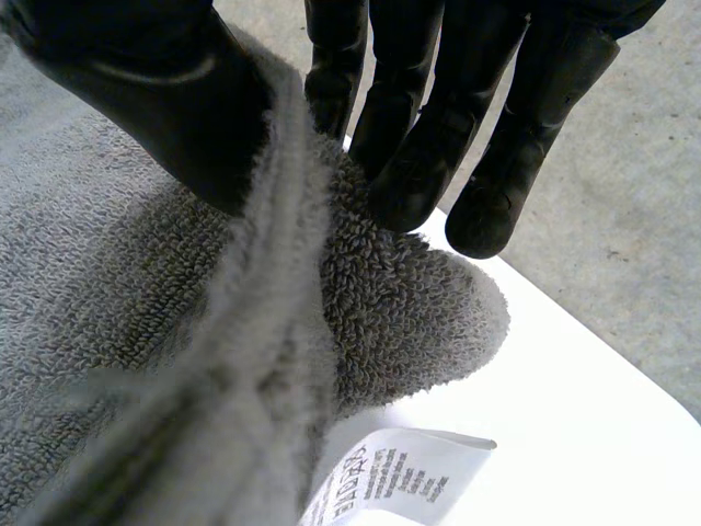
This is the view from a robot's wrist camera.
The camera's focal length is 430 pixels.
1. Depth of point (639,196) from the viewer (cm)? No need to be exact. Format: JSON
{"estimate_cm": 58}
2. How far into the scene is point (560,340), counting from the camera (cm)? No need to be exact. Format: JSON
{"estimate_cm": 58}
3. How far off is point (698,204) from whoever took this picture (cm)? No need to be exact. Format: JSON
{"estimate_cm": 55}
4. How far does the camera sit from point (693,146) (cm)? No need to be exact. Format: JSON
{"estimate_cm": 54}
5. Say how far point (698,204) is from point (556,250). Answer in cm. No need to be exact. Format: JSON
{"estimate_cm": 18}
